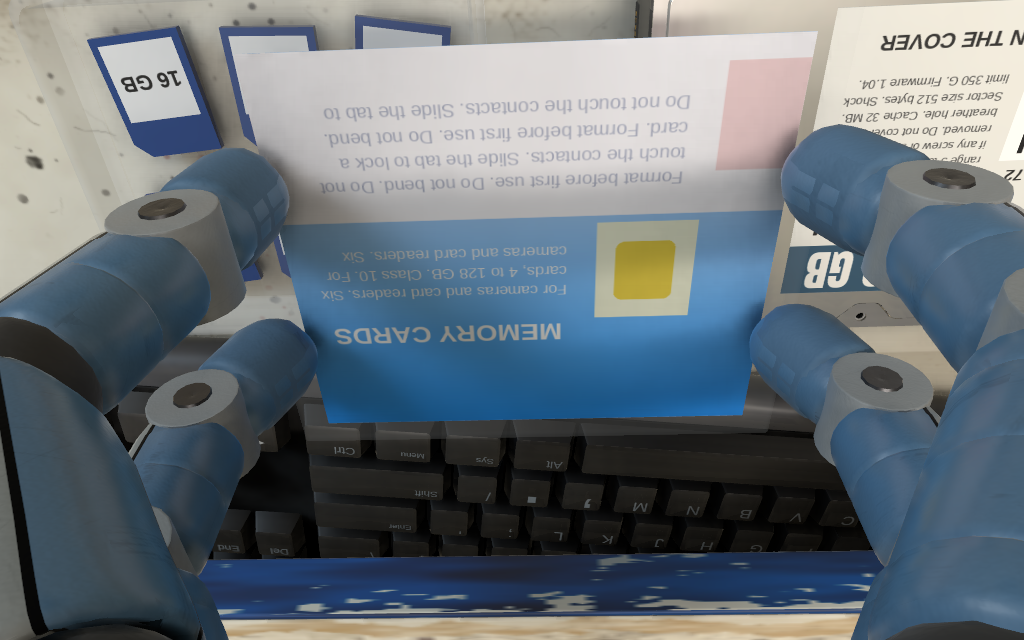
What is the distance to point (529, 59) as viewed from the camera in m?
0.117

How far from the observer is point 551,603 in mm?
166

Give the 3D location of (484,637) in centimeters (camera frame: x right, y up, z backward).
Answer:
(-0.7, -7.8, -17.0)

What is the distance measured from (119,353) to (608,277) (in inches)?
3.52

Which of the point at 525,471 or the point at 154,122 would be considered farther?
the point at 525,471

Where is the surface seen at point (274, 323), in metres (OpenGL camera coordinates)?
(-0.049, -0.001, -0.142)

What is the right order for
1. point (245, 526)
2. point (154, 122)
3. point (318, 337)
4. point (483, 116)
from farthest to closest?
point (245, 526)
point (154, 122)
point (318, 337)
point (483, 116)

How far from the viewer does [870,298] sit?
194mm

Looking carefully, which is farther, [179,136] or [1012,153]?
[179,136]

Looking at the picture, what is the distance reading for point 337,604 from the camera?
168 millimetres

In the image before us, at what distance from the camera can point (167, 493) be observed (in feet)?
0.347

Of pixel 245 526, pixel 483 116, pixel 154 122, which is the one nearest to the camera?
pixel 483 116

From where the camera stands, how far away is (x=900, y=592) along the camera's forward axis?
50mm

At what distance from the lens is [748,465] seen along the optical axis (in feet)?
0.763

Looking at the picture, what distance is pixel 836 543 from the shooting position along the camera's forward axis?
0.835 feet

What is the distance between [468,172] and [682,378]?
0.068 meters

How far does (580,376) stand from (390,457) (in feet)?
0.332

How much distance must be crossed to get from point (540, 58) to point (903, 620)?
9.7cm

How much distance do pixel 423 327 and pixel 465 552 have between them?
0.141 metres

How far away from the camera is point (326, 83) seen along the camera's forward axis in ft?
0.395

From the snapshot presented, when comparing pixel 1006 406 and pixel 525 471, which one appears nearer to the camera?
pixel 1006 406

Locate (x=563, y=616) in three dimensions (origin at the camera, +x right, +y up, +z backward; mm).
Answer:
(12, -71, -165)

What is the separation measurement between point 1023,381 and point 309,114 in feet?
0.363
